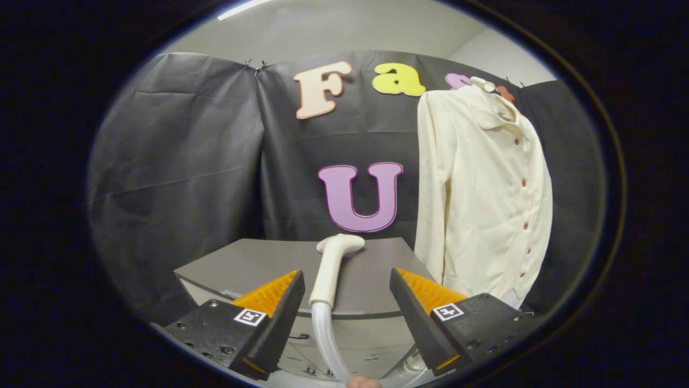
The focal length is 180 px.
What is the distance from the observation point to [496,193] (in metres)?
0.222

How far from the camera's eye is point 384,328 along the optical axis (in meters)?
0.165

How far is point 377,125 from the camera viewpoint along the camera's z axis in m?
0.618

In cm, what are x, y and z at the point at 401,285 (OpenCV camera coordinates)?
(4.0, 7.2, 11.4)

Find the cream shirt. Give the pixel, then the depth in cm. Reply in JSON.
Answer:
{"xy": [484, 188], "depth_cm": 22.4}

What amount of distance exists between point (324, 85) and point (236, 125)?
41.9cm

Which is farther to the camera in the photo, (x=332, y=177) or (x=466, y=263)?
(x=332, y=177)

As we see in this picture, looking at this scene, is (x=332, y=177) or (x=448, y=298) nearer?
(x=448, y=298)

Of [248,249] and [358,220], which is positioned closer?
[248,249]

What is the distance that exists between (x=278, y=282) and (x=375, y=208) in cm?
59.2

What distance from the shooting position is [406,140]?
615 mm

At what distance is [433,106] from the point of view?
9.81 inches

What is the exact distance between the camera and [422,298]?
0.088 m

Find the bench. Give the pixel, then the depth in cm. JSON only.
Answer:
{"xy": [258, 264], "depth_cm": 33.4}

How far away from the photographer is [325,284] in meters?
0.216

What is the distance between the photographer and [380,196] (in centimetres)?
67.1

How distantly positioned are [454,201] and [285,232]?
638 millimetres

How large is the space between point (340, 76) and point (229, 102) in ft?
1.662

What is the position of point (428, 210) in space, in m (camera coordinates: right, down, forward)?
(0.145, 0.019, 0.297)
